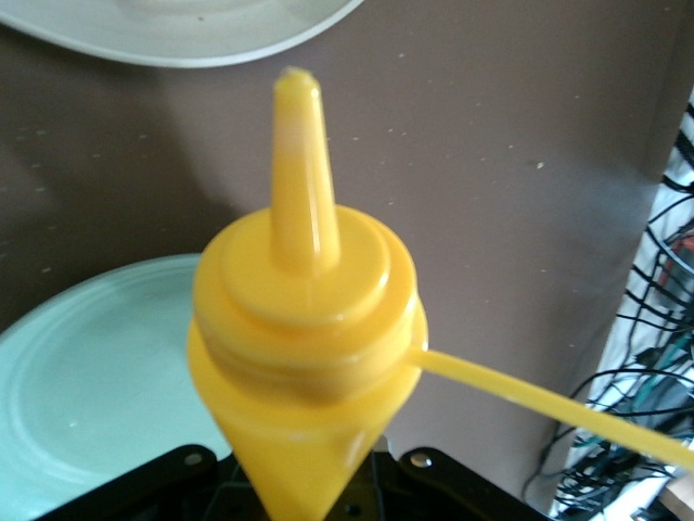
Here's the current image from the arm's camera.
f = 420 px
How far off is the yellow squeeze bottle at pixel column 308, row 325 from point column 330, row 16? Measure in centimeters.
11.1 centimeters
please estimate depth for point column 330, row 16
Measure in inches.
6.0 inches
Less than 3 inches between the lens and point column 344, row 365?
no
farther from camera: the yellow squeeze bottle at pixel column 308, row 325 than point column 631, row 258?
no
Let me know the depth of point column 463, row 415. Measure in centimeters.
44.9 centimeters
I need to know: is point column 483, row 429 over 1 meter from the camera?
no
